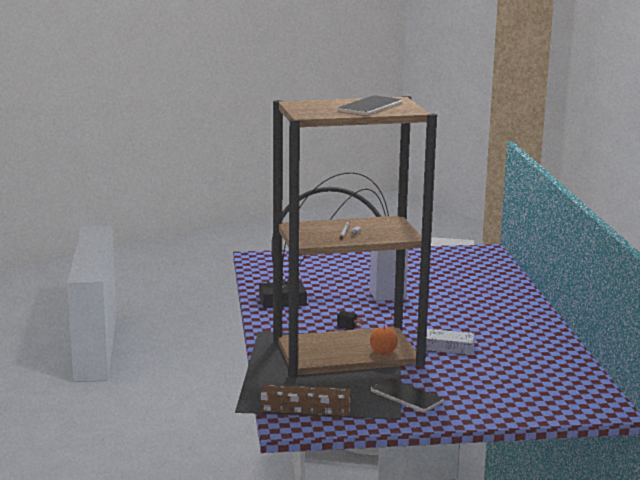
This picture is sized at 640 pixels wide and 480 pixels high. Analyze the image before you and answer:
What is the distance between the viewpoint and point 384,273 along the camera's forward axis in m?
2.892

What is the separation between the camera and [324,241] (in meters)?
2.444

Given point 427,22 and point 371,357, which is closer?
point 371,357

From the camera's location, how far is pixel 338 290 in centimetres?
298.2

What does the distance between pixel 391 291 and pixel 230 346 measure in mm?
1771

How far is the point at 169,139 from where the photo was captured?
5.698 meters

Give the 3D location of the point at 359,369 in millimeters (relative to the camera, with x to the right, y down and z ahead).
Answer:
(88, 289, 2524)

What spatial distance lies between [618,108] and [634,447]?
10.243ft

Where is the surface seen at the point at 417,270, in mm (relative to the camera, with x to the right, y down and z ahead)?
(270, 84, 3132)

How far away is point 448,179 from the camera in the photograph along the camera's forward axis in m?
6.310

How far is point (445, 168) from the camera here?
248.57 inches

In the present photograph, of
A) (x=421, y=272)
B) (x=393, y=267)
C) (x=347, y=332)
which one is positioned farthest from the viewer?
(x=393, y=267)

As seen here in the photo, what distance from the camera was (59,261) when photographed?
5.478m

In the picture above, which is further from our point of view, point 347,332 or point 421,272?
point 347,332

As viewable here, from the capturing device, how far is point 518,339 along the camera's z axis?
8.852 ft

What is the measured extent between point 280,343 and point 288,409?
0.322 meters

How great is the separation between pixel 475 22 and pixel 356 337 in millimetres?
3605
